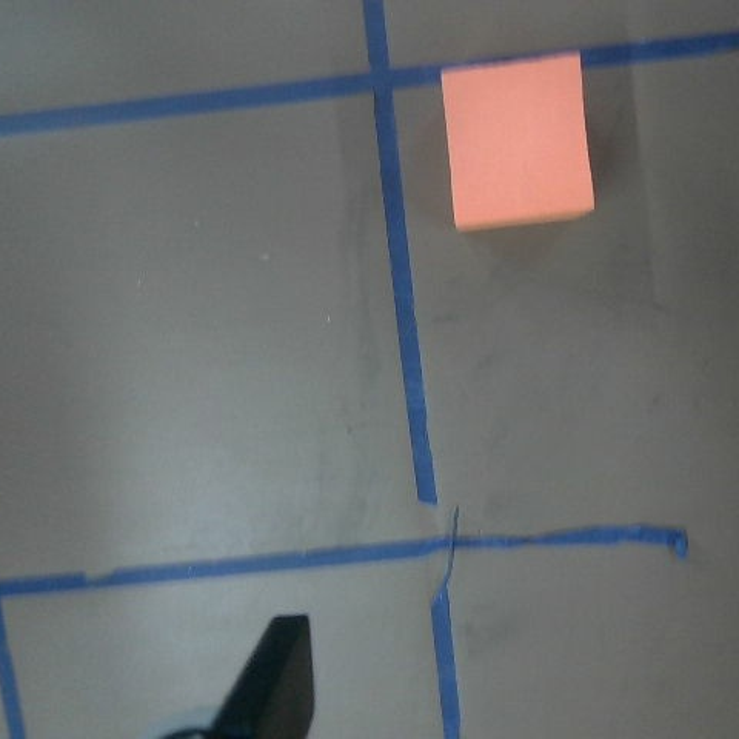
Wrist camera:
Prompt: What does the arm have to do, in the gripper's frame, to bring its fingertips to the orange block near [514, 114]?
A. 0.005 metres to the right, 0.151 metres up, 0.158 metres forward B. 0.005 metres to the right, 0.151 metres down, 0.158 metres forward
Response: A. 0.005 metres to the right, 0.151 metres up, 0.158 metres forward

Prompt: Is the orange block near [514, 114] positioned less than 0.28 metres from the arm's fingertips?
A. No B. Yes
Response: B. Yes

